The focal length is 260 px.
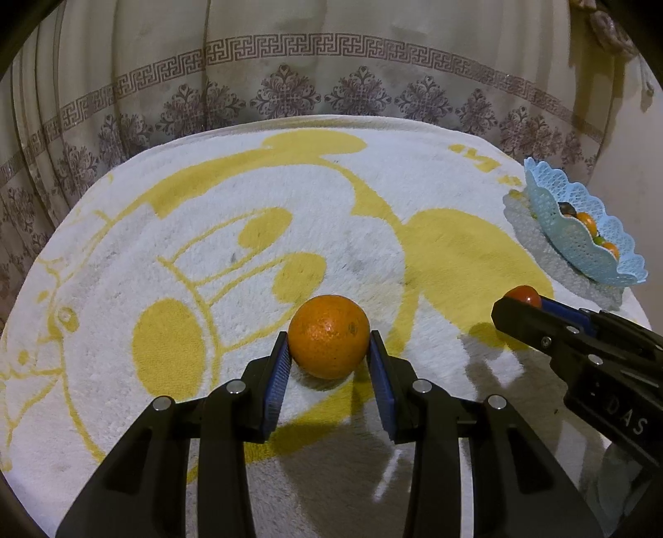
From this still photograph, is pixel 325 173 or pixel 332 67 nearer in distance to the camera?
pixel 325 173

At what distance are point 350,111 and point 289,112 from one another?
5.09 inches

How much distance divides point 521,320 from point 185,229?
257mm

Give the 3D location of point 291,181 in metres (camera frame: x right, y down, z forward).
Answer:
(-0.040, -0.098, 0.259)

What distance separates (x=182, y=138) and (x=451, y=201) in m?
0.440

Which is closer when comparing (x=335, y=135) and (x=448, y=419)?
(x=448, y=419)

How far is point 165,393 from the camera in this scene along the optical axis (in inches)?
4.45

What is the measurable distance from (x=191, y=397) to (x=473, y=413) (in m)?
0.136

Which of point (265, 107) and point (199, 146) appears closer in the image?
point (199, 146)

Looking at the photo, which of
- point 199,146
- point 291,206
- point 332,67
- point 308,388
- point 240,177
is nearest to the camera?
point 308,388

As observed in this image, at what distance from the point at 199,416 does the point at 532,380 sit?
0.189 m

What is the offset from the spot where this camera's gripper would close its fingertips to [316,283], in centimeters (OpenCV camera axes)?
(-0.8, -2.8, 4.2)

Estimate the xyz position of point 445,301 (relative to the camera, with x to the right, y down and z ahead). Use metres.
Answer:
(0.081, 0.020, 0.164)

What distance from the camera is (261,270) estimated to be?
0.179 m

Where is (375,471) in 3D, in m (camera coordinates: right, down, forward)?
(0.023, 0.097, 0.096)

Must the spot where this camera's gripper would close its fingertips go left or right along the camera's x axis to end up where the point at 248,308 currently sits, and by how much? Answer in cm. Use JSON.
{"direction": "left", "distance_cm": 5.2}

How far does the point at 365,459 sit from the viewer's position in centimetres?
10.0

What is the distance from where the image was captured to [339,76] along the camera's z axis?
1.284ft

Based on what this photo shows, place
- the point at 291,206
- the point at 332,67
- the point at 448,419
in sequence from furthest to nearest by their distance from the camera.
the point at 332,67
the point at 291,206
the point at 448,419

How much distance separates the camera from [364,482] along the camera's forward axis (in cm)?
9.2

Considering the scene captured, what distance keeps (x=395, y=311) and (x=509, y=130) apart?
597 millimetres

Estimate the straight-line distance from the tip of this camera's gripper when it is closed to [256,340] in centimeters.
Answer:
4.4

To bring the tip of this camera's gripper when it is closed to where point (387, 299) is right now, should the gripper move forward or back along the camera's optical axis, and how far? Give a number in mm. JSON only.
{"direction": "forward", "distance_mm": 35}

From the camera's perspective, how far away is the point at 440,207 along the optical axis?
0.780 feet

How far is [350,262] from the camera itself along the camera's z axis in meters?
0.186

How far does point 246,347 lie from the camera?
140mm

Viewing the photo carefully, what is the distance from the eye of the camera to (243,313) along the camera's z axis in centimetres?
15.5
